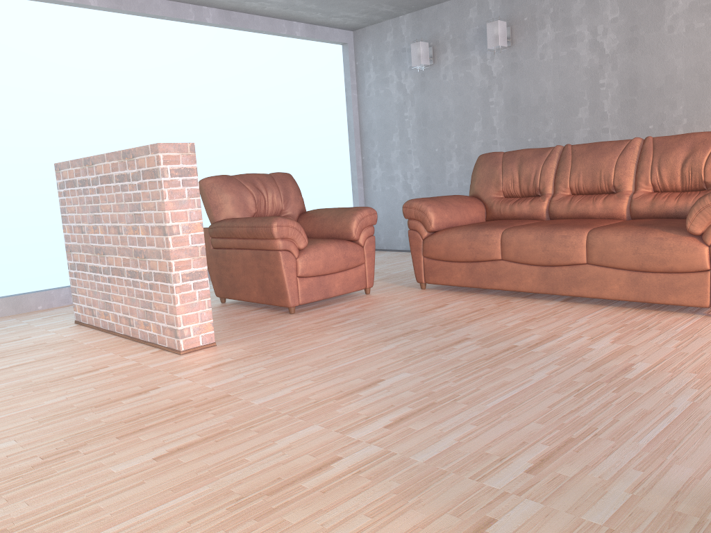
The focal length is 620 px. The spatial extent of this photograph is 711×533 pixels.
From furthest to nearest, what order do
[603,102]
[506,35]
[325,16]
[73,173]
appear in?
[325,16]
[506,35]
[603,102]
[73,173]

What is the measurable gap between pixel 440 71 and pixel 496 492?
5.24m

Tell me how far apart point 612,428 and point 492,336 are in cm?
116

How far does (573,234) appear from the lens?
11.7ft

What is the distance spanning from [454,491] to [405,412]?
1.87ft

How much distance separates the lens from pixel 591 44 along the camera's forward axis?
16.6 feet

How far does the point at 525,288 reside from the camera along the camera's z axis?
3832mm

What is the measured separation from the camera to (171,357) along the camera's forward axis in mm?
3075

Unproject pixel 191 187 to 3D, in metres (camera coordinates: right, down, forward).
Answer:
(-0.83, -0.40, 3.11)

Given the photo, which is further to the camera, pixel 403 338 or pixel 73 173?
pixel 73 173

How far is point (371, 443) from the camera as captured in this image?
1.90 meters

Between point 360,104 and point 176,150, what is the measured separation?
4225 mm

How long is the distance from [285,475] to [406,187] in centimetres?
518

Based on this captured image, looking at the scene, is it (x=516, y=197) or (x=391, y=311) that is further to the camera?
(x=516, y=197)

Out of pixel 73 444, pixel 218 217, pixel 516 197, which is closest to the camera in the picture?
pixel 73 444

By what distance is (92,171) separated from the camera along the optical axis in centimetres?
356

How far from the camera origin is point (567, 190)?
4270mm

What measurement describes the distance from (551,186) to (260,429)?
3.06 metres

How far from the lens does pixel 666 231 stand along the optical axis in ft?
10.6

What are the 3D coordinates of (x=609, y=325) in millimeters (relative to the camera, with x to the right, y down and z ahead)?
(1279, 298, 3096)

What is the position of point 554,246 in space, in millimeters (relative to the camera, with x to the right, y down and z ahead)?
(1173, -121, 3629)

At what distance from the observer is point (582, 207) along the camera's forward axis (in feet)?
13.4

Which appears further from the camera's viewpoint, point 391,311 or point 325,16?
point 325,16
